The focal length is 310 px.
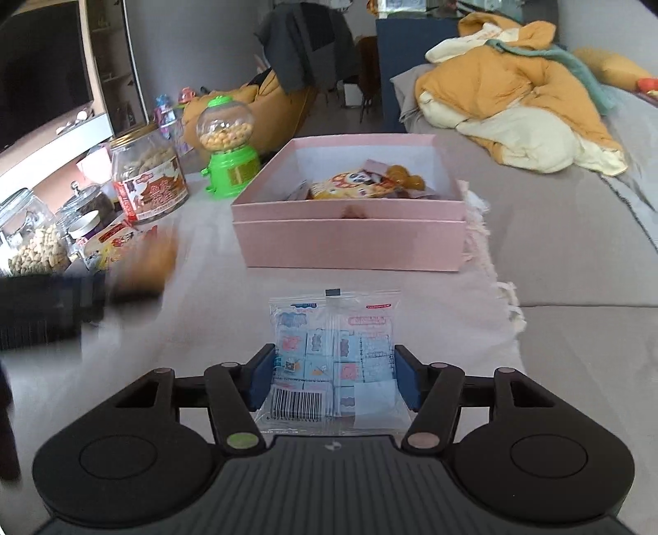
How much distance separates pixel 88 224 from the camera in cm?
46.0

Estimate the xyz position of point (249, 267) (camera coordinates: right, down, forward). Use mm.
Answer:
(-82, -11, 289)

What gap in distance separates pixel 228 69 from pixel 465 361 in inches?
173.00

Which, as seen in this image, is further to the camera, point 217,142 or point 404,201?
point 217,142

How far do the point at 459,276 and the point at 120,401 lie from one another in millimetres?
249

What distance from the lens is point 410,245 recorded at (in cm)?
24.3

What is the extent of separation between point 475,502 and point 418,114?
1275 mm

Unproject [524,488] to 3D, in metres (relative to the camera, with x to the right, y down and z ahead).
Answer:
(0.034, 0.038, 0.037)

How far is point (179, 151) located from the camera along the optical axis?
2.60 metres

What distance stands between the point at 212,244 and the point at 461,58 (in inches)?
37.47

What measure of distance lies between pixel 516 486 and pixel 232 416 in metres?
0.06

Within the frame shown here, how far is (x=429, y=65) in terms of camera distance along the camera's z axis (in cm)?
102.2

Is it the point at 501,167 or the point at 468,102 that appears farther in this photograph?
the point at 468,102

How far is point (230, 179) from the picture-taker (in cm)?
41.0

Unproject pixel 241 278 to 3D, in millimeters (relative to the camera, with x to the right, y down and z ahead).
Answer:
(-87, 0, 277)

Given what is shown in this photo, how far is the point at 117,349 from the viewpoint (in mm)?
222

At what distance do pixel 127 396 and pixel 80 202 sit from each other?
772 millimetres

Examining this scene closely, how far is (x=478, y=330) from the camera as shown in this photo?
0.652 feet

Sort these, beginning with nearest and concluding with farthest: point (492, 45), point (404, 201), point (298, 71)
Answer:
point (404, 201)
point (492, 45)
point (298, 71)

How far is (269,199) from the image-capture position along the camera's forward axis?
32.6 centimetres

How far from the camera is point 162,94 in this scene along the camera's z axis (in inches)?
91.89

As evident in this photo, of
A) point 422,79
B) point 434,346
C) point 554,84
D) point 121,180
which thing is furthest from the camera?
point 422,79

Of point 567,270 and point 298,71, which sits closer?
point 567,270
